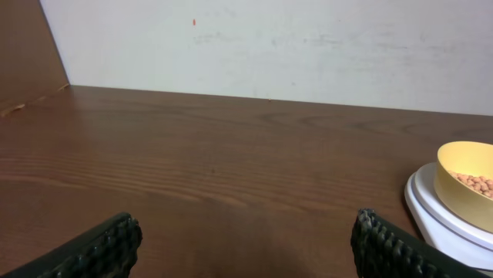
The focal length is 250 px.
axial distance tip to the round pale yellow-green bowl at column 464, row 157	197 millimeters.
the white scale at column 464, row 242 gripper-relative location	Right by 224 millimeters, down by 136 millimeters, forward by 114 millimeters.
the round pale yellow-green bowl offset from gripper (L/R)	Right by 269 millimeters.
